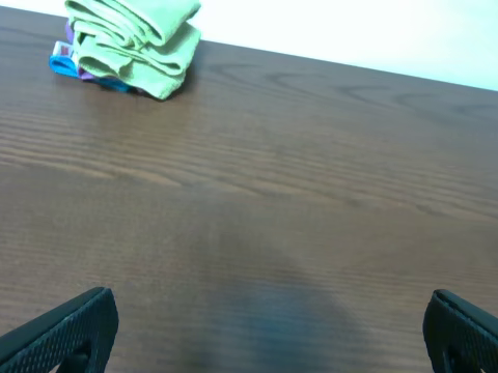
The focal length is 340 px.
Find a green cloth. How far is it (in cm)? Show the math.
Pixel: (137, 39)
Opposite edges: (75, 49), (194, 49)
Apparent size = 194 − 75 = 119 px
True size ≈ 13.8 cm
Distance = focal length × true size ÷ apparent size = 340 × 13.8 ÷ 119 = 39.4 cm
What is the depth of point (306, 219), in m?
0.32
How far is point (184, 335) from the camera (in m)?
0.22
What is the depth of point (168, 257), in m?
0.26
